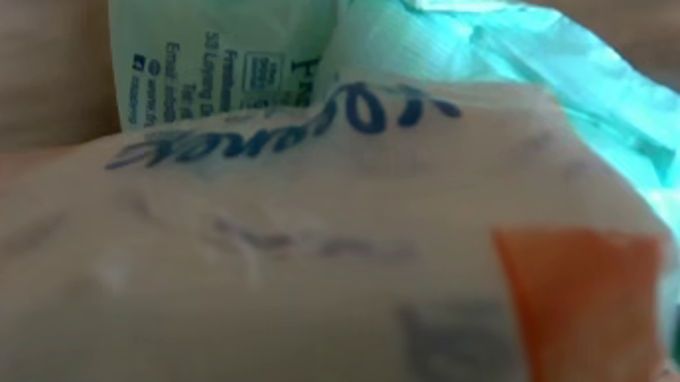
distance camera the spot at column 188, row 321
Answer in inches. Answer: Approx. 2.5 inches.
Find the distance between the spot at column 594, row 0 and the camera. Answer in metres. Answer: Approx. 0.179 metres.
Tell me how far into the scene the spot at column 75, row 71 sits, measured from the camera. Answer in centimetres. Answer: Approx. 14.8 centimetres.
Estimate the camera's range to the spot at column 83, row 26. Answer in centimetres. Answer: Approx. 14.5 centimetres.
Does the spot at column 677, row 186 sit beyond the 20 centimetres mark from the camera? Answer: No.
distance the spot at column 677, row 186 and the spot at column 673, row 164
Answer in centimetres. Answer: Approx. 0.3 centimetres.
